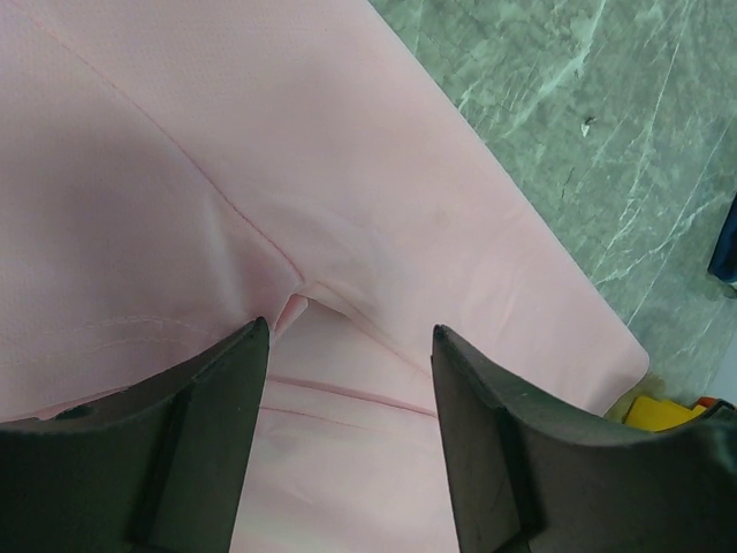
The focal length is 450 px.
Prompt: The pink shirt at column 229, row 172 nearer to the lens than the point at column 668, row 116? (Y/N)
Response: Y.

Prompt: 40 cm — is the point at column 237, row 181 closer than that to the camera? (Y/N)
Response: Y.

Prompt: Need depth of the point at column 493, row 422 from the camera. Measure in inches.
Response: Approx. 3.1 in.

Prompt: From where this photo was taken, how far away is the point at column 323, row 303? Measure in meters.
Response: Approx. 0.191 m.

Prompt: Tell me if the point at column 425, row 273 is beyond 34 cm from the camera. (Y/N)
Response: N.

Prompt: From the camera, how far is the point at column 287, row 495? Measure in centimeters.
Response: Approx. 21.2 cm.

